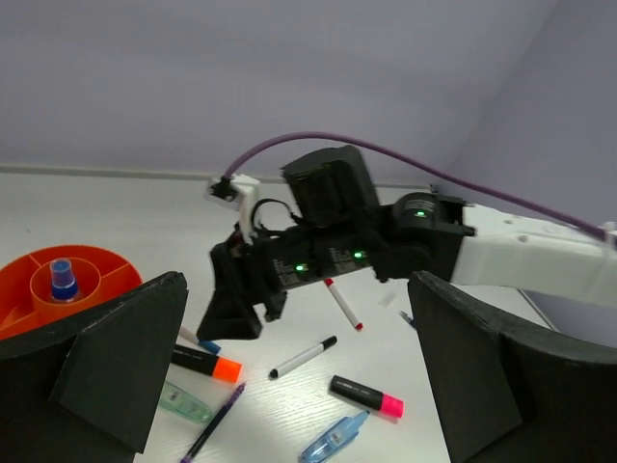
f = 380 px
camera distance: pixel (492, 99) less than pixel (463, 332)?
no
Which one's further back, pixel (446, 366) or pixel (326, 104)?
pixel (326, 104)
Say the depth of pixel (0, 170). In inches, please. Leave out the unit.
24.8
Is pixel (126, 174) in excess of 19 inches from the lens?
yes
